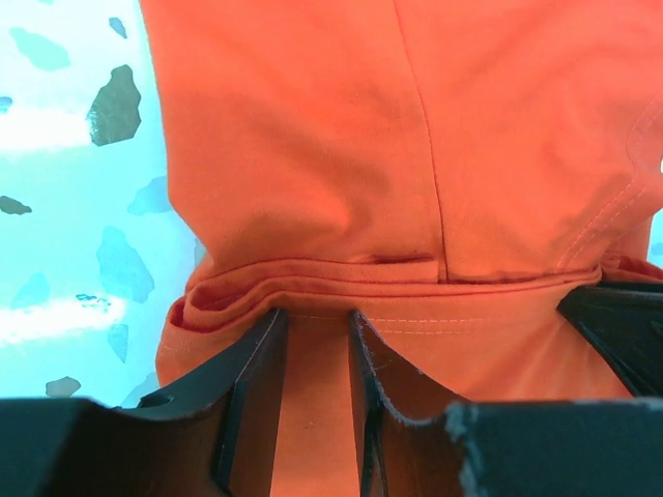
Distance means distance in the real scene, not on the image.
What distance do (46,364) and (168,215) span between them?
0.064 meters

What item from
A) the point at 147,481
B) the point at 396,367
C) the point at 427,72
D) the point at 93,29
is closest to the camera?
the point at 147,481

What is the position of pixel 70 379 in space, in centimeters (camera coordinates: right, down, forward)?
(-9.1, 4.4, 13.7)

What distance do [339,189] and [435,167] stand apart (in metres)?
0.036

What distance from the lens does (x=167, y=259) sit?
13.7 centimetres

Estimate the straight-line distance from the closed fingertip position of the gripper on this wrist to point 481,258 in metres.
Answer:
0.068

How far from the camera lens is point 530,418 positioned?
3.3 centimetres

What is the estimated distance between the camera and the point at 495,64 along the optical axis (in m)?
0.146

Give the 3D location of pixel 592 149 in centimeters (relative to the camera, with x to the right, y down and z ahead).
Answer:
(10.5, -4.2, 16.6)

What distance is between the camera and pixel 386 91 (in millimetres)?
133

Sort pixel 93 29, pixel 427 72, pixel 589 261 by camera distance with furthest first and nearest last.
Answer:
1. pixel 589 261
2. pixel 427 72
3. pixel 93 29

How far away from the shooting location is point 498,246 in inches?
6.21

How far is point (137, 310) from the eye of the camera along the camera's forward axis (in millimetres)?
138

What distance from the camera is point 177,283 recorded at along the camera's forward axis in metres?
0.140

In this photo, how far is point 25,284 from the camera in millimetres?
126

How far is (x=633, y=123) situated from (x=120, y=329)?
0.725 feet

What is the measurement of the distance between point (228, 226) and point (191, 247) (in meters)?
0.020

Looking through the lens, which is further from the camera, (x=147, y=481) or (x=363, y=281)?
(x=363, y=281)

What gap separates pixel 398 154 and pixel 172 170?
0.074 meters

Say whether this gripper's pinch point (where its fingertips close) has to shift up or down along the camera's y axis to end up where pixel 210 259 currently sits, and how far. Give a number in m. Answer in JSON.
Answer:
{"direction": "up", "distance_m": 0.022}

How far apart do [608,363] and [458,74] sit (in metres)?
0.130

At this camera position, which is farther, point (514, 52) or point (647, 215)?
point (647, 215)

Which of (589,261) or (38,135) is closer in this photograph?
(38,135)

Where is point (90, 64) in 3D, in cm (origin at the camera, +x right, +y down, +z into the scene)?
(-7.3, -5.5, 11.8)

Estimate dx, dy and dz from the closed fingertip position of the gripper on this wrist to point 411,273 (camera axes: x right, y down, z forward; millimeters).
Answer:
(35, -16, 2)

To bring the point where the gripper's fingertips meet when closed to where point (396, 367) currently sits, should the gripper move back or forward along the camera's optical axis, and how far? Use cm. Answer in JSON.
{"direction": "back", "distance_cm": 5.7}

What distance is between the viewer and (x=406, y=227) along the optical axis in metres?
0.144
